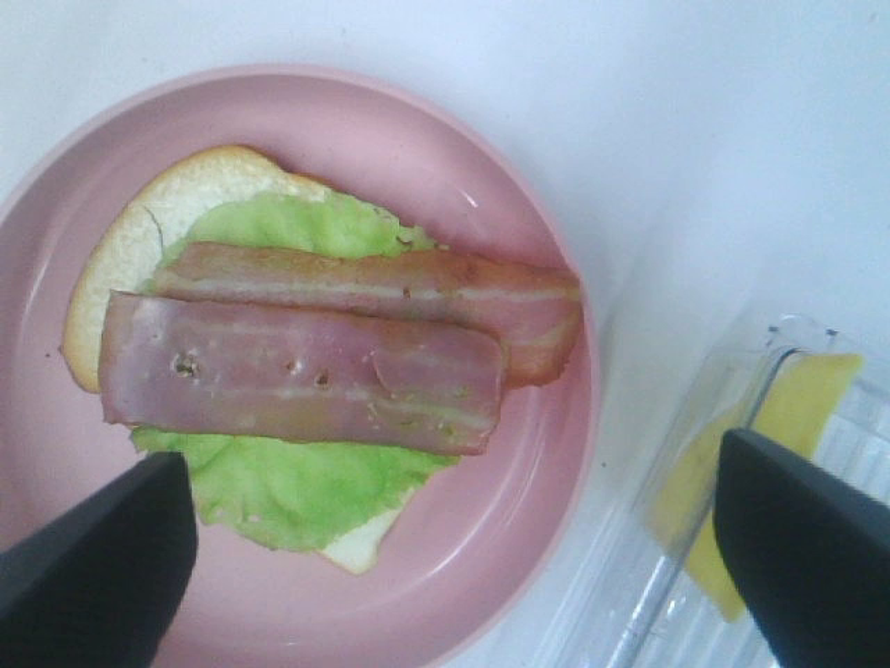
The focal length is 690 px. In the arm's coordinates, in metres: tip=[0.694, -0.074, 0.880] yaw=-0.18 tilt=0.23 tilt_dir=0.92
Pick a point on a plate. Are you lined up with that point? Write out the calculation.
Plate: at (477, 532)
Spot straight below the gripper: (401, 353)
Gap right in the picture: about 0.029 m
Gap up in the picture: about -0.071 m
Picture right, in the arm's axes = (cos(yaw), sin(yaw)) = (cos(-0.18), sin(-0.18)) = (0.984, -0.179)
Picture up, in the arm's axes = (-sin(yaw), cos(yaw)) = (0.179, 0.984)
Move = gap right * picture right + gap up * picture up = 0.029 * (0.984, -0.179) + (-0.071) * (0.179, 0.984) = (0.016, -0.075) m
Goal = tip + move = (0.694, -0.074) + (0.016, -0.075) = (0.710, -0.149) m
Length of the move = sqrt(0.016^2 + (-0.075)^2) = 0.077 m
Lined up (within 0.02 m)? 0.077 >= 0.02, so no
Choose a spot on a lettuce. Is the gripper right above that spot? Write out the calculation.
Lettuce: at (288, 494)
Spot straight below the gripper: (401, 353)
Gap right in the picture: about -0.036 m
Gap up in the picture: about -0.046 m
Picture right, in the arm's axes = (cos(yaw), sin(yaw)) = (cos(-0.18), sin(-0.18)) = (0.984, -0.179)
Picture up, in the arm's axes = (-sin(yaw), cos(yaw)) = (0.179, 0.984)
Move = gap right * picture right + gap up * picture up = -0.036 * (0.984, -0.179) + (-0.046) * (0.179, 0.984) = (-0.044, -0.039) m
Goal = tip + move = (0.694, -0.074) + (-0.044, -0.039) = (0.650, -0.113) m
Length of the move = sqrt((-0.044)^2 + (-0.039)^2) = 0.059 m
Lined up (within 0.02 m)? 0.059 >= 0.02, so no
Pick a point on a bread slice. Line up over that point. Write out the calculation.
Bread slice: at (220, 174)
Spot straight below the gripper: (401, 353)
Gap right in the picture: about -0.057 m
Gap up in the picture: about 0.057 m
Picture right, in the arm's axes = (cos(yaw), sin(yaw)) = (cos(-0.18), sin(-0.18)) = (0.984, -0.179)
Picture up, in the arm's axes = (-sin(yaw), cos(yaw)) = (0.179, 0.984)
Move = gap right * picture right + gap up * picture up = -0.057 * (0.984, -0.179) + 0.057 * (0.179, 0.984) = (-0.046, 0.066) m
Goal = tip + move = (0.694, -0.074) + (-0.046, 0.066) = (0.648, -0.008) m
Length of the move = sqrt((-0.046)^2 + 0.066^2) = 0.080 m
Lined up already (within 0.02 m)? 0.080 >= 0.02, so no
